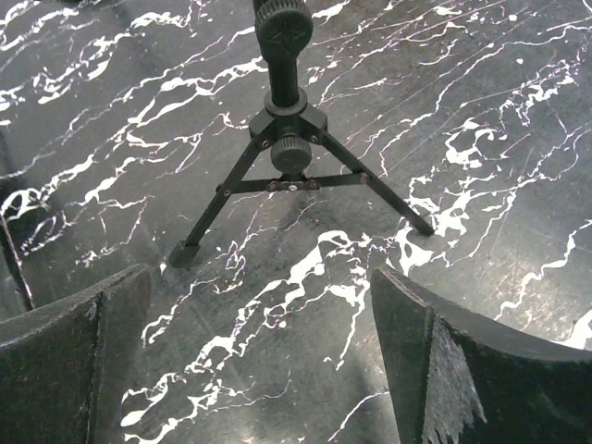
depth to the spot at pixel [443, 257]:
26 cm.
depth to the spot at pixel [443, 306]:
10 cm.
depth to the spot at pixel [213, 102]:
35 cm.
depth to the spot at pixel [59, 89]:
39 cm.
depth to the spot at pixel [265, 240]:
28 cm.
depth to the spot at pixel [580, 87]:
30 cm.
